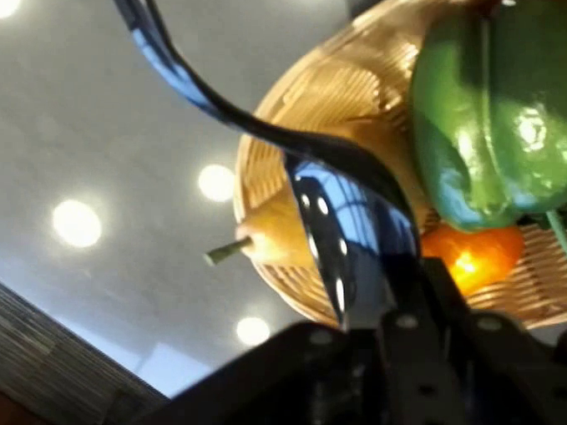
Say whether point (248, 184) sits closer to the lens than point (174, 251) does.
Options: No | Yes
Yes

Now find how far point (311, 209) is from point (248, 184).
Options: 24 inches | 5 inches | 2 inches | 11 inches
5 inches

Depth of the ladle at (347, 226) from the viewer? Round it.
6 inches

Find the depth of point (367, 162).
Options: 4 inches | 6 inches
6 inches

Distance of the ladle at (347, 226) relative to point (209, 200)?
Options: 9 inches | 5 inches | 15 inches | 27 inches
9 inches

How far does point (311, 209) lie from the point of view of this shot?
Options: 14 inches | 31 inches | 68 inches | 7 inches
7 inches

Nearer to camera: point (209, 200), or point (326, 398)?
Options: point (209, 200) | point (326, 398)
point (326, 398)

